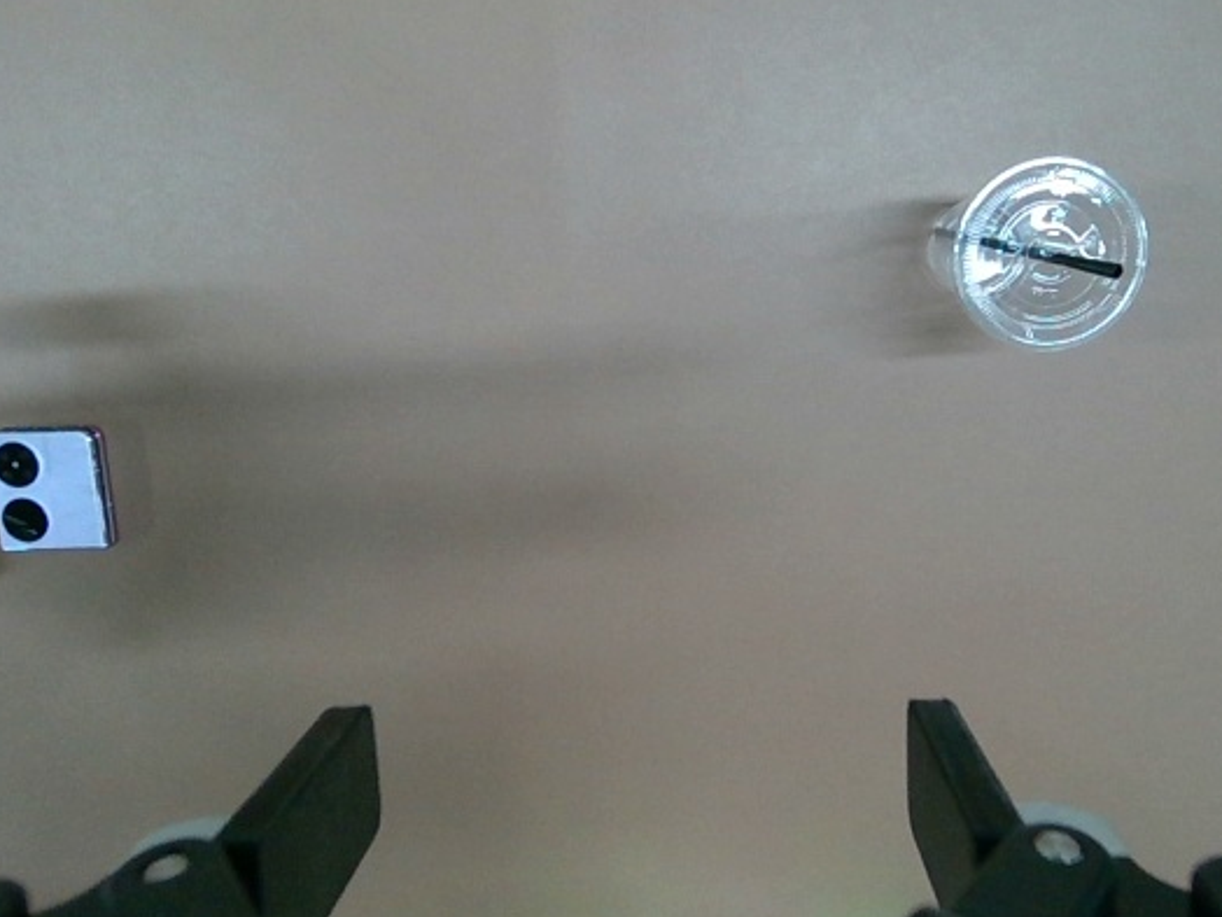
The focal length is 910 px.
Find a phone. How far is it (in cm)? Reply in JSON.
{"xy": [45, 488], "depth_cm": 61.5}
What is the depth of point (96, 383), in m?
0.619
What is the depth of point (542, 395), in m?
0.614
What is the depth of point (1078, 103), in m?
0.572
